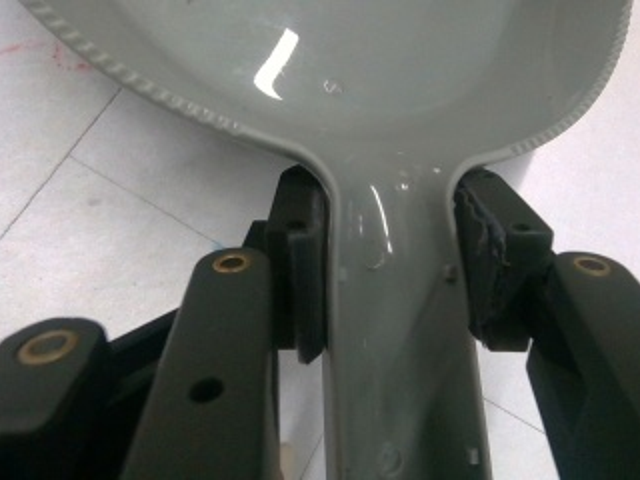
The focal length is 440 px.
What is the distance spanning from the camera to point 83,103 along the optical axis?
0.114 meters

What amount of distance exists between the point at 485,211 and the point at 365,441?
0.163 feet

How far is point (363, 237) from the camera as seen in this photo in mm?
95

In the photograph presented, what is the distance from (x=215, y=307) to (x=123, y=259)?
0.181ft

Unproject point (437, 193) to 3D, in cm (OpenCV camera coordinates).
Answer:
(2.7, -1.1, 9.9)

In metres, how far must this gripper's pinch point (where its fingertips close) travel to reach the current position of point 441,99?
0.050

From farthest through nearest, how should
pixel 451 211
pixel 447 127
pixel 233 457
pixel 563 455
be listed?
pixel 447 127 > pixel 451 211 > pixel 563 455 > pixel 233 457

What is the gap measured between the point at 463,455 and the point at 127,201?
0.097 metres

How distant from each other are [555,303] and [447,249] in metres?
0.026

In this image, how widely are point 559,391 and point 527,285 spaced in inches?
0.75

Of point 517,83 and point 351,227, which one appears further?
point 517,83

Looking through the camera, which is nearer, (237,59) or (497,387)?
(237,59)

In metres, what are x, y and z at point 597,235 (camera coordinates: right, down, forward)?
(0.101, -0.002, 0.150)

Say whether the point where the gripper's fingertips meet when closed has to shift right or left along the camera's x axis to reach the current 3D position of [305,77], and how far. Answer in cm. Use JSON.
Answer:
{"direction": "left", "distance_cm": 2.4}

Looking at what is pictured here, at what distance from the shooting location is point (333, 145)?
10.9 cm

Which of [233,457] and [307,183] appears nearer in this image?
[233,457]

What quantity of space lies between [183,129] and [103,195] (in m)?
0.026

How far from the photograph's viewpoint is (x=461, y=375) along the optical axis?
83 millimetres

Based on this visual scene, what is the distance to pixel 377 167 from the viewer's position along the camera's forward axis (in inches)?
4.07

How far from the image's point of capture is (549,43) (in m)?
0.125

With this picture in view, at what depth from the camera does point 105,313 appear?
0.361 feet

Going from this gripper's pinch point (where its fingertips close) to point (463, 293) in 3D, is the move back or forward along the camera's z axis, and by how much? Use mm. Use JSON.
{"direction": "back", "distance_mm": 20}

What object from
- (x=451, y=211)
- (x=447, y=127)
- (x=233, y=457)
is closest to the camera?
(x=233, y=457)

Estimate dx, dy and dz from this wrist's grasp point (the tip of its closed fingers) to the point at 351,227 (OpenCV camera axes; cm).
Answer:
(-1.3, -0.5, -1.4)

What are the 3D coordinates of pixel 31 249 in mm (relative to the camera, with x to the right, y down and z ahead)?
(-68, 2, 108)

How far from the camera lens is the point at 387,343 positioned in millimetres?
87

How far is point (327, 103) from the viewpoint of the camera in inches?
4.63
